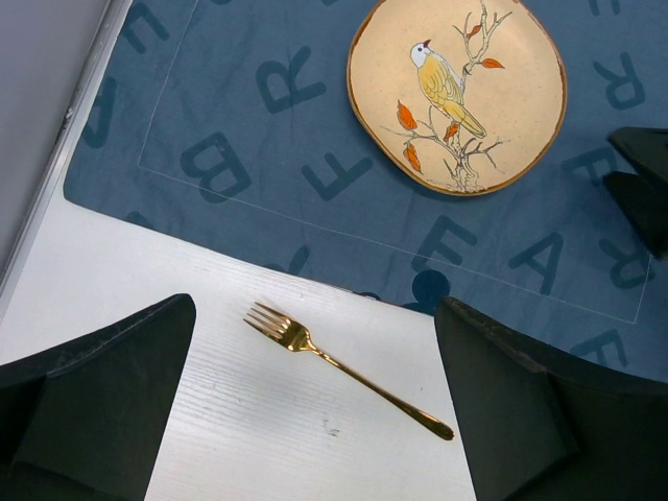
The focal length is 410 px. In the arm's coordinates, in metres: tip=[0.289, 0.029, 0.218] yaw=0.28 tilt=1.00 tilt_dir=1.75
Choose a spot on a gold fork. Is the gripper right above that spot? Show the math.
Gold fork: at (275, 324)
Spot straight below the gripper: (288, 301)
Gap right in the picture ≈ -0.012 m
Gap up in the picture ≈ -0.019 m
Picture right, in the arm's axes = (cos(yaw), sin(yaw)) = (cos(0.28), sin(0.28)) = (0.961, 0.276)
Picture up, in the arm's axes = (-sin(yaw), cos(yaw)) = (-0.276, 0.961)
Move = gap right · picture right + gap up · picture up = -0.012 · (0.961, 0.276) + (-0.019) · (-0.276, 0.961) = (-0.006, -0.022) m
New position = tip + move = (0.289, 0.029) + (-0.006, -0.022) = (0.283, 0.007) m
Length of the move = √((-0.006)² + (-0.022)²) = 0.023 m
Lined up (within 0.02 m)? 0.023 ≥ 0.02, so no
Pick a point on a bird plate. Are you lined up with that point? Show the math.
Bird plate: at (457, 86)
Spot straight below the gripper: (288, 301)
Gap right in the picture ≈ 0.150 m
Gap up in the picture ≈ 0.197 m
Picture right, in the arm's axes = (cos(yaw), sin(yaw)) = (cos(0.28), sin(0.28)) = (0.961, 0.276)
Picture up, in the arm's axes = (-sin(yaw), cos(yaw)) = (-0.276, 0.961)
Move = gap right · picture right + gap up · picture up = 0.150 · (0.961, 0.276) + 0.197 · (-0.276, 0.961) = (0.090, 0.231) m
New position = tip + move = (0.289, 0.029) + (0.090, 0.231) = (0.379, 0.260) m
Length of the move = √(0.090² + 0.231²) = 0.248 m
Lined up (within 0.02 m)? 0.248 ≥ 0.02, so no
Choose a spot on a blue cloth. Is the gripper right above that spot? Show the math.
Blue cloth: at (223, 143)
Spot straight below the gripper: (288, 301)
Gap right in the picture ≈ -0.058 m
Gap up in the picture ≈ 0.135 m
Picture right, in the arm's axes = (cos(yaw), sin(yaw)) = (cos(0.28), sin(0.28)) = (0.961, 0.276)
Picture up, in the arm's axes = (-sin(yaw), cos(yaw)) = (-0.276, 0.961)
Move = gap right · picture right + gap up · picture up = -0.058 · (0.961, 0.276) + 0.135 · (-0.276, 0.961) = (-0.093, 0.114) m
New position = tip + move = (0.289, 0.029) + (-0.093, 0.114) = (0.196, 0.143) m
Length of the move = √((-0.093)² + 0.114²) = 0.147 m
Lined up (within 0.02 m)? 0.147 ≥ 0.02, so no
